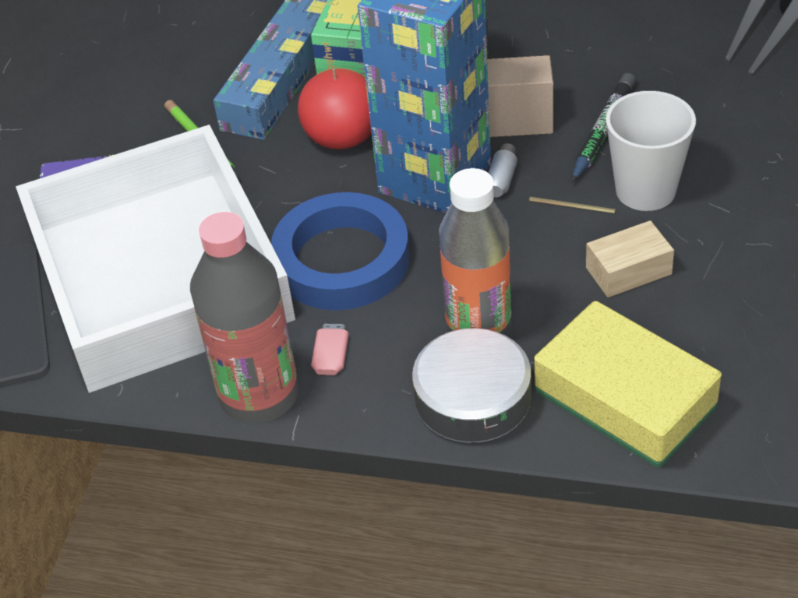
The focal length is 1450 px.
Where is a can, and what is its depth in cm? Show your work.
Pixel: (472, 385)
Edges: (413, 385), (530, 385)
Size in pixels = 530 − 413 = 117 px
True size ≈ 8.3 cm
Distance = focal length × true size / size in pixels = 1450 × 8.3 / 117 = 102.9 cm
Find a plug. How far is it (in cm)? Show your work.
Pixel: (330, 349)
Edges: (314, 346), (345, 351)
Size in pixels = √((345 − 314)² + (351 − 346)²) = 31 px
True size ≈ 2.4 cm
Distance = focal length × true size / size in pixels = 1450 × 2.4 / 31 = 112.3 cm
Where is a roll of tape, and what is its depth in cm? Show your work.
Pixel: (349, 283)
Edges: (285, 272), (405, 226)
Size in pixels = √((405 − 285)² + (272 − 226)²) = 129 px
True size ≈ 10.4 cm
Distance = focal length × true size / size in pixels = 1450 × 10.4 / 129 = 116.9 cm
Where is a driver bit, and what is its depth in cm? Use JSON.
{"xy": [572, 205], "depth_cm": 119.4}
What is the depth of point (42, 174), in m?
1.273
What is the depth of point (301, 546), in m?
1.908
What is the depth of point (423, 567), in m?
1.872
